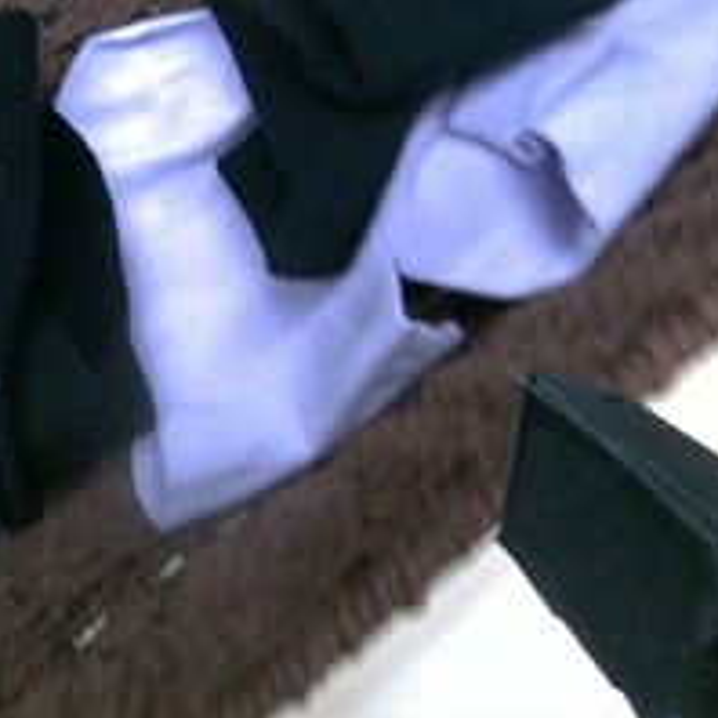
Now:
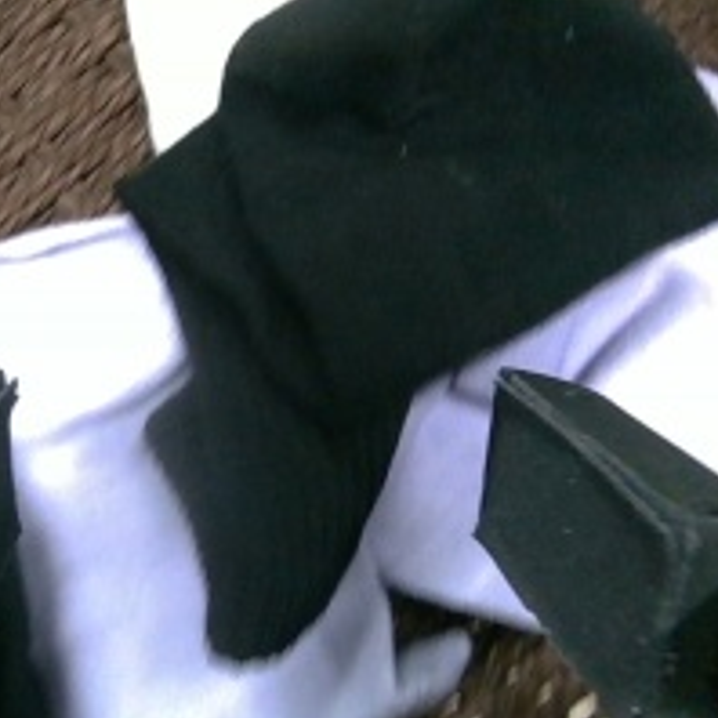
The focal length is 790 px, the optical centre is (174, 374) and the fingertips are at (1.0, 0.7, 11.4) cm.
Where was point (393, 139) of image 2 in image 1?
out of view
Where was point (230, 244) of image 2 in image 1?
[285, 1]
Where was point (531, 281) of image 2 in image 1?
[505, 11]
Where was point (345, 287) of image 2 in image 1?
[371, 14]
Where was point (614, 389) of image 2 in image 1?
[565, 126]
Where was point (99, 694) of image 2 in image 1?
[179, 372]
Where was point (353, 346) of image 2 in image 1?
[376, 55]
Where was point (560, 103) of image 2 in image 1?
out of view
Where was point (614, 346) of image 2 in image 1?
[567, 95]
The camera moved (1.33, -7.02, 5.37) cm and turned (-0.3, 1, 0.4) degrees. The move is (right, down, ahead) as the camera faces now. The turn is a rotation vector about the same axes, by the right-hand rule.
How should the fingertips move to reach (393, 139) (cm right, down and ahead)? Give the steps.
Match in image 1: out of view, so can't triangulate
Estimated depth ≈ 13.3 cm
Right of the camera = (x - centre x) × depth / focal length = (393 - 174) × 13.3 / 790 = 3.7 cm
Down from the camera = (y - centre y) × depth / focal length = (139 - 374) × 13.3 / 790 = -4.0 cm
From the fingertips = (right, down, depth) - fingertips = (3.7, -4.0, 13.3) - (1.0, 0.7, 11.4) = (2.7, -4.7, 1.9) cm
Between the fingers? no
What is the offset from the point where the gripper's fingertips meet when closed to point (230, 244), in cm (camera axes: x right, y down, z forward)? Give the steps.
Match in image 1: (285, 1)
Lens distortion: small
Without the rotation = (285, 1) rotated by (0.3, -1, -0.4) degrees = (269, -4)
Disparity in y = -4 - 244 = -248 px
Pixels from centre = -4 - 374 = -378 px
Depth = (focal length × move down - pixels from centre × move ahead) / disparity = (790 × (-7.02) - (-378) × 5.37) / (-248) = (-5545.8 - (-2029.86)) / (-248) = -3515.94 / (-248) = 14.2 cm
Right of the camera = (x - centre x) × depth / focal length = (230 - 174) × 14.2 / 790 = 1.0 cm
Down from the camera = (y - centre y) × depth / focal length = (244 - 374) × 14.2 / 790 = -2.3 cm
From the fingertips = (right, down, depth) - fingertips = (1.0, -2.3, 14.2) - (1.0, 0.7, 11.4) = (0.0, -3.0, 2.8) cm
Between the fingers? no
